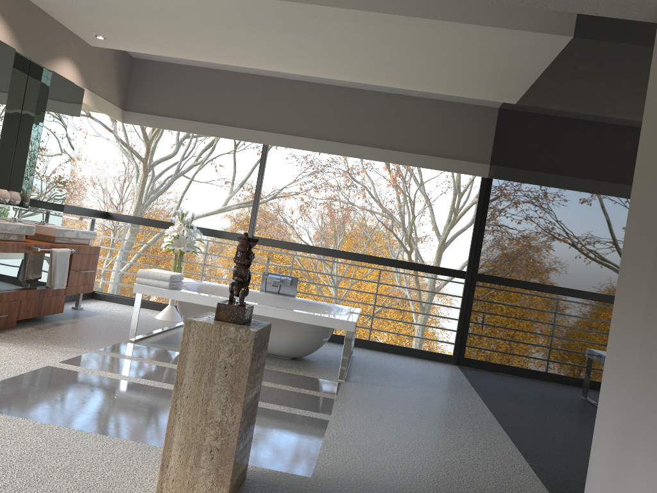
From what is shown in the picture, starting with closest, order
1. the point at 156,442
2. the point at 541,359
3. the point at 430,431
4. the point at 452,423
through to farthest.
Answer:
the point at 156,442 < the point at 541,359 < the point at 430,431 < the point at 452,423

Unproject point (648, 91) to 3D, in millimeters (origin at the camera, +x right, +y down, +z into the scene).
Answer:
(1436, -670, 2554)

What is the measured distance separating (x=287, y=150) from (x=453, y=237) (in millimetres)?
12092

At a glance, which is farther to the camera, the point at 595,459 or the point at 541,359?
the point at 541,359

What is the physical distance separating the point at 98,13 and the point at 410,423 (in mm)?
4302

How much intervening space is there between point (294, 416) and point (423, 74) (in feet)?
10.7

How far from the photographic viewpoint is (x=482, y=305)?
5.62 meters

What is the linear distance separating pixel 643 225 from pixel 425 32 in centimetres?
247

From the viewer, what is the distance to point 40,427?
2704 millimetres

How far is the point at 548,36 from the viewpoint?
3.98 metres

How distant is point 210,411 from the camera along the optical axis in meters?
2.22

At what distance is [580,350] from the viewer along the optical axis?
286 cm

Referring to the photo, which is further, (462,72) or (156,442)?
(462,72)

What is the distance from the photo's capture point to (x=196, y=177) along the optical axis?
891 cm

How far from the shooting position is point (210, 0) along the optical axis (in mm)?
4335

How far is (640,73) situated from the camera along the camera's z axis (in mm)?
2673

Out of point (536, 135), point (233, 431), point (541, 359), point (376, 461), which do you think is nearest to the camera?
point (233, 431)

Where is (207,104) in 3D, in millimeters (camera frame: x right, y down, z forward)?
(-1461, -1640, 6873)

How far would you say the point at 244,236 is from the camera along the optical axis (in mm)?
2350

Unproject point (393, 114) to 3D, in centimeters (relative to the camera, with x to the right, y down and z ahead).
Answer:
(76, -148, 666)

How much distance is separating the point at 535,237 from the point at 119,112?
16.7 ft

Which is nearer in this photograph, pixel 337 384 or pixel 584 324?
pixel 584 324

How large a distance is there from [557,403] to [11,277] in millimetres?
4186
